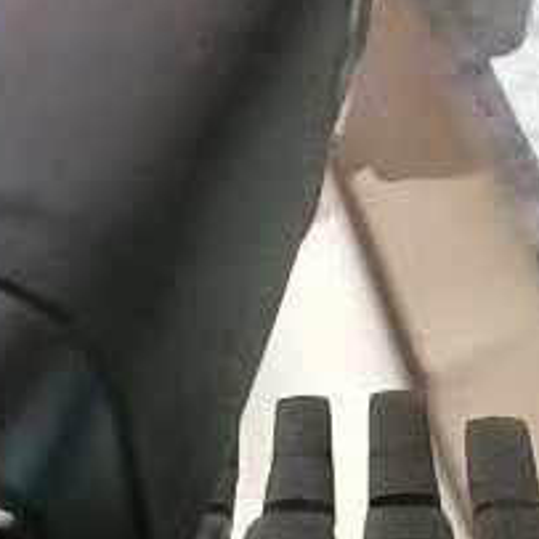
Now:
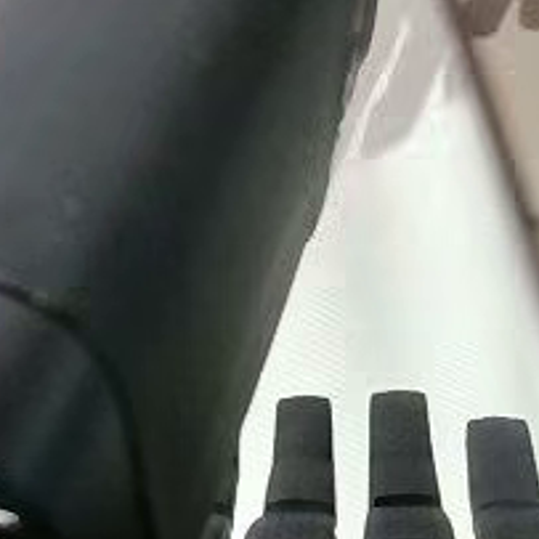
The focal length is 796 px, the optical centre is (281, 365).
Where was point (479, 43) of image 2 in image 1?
[362, 213]
